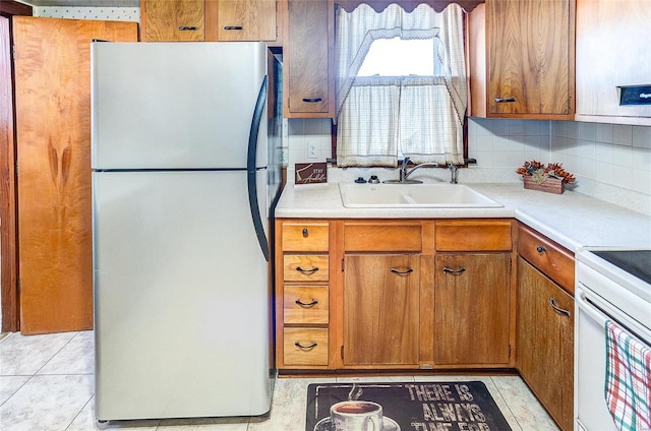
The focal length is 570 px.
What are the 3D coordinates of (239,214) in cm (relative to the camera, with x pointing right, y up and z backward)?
(-34, 0, -229)

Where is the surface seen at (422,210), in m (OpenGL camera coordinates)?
(0.45, 0.02, -2.63)

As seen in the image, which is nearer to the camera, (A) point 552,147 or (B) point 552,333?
(B) point 552,333

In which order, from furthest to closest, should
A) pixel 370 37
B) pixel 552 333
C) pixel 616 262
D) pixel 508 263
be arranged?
pixel 370 37
pixel 508 263
pixel 552 333
pixel 616 262

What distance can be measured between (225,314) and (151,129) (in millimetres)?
800

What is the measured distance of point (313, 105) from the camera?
299 centimetres

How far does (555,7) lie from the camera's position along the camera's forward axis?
274 centimetres

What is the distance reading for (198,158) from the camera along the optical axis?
226 centimetres

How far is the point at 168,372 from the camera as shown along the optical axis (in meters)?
2.37

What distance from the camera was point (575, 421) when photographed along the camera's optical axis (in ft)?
6.67

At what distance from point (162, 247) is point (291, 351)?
843 millimetres

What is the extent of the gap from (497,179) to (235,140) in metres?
1.82

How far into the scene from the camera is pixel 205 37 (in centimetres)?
294

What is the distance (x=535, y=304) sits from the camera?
2414mm

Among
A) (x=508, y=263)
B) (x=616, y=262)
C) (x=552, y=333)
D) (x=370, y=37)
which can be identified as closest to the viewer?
(x=616, y=262)

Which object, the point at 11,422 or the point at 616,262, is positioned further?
the point at 11,422

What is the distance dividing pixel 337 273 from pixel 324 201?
369 mm

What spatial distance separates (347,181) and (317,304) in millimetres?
967

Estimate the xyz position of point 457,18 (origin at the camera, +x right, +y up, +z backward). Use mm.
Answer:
(742, 1109, -3223)

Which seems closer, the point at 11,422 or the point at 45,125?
the point at 11,422

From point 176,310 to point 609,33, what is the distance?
208cm

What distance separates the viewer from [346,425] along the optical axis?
2359 millimetres

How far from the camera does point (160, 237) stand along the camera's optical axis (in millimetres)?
2291
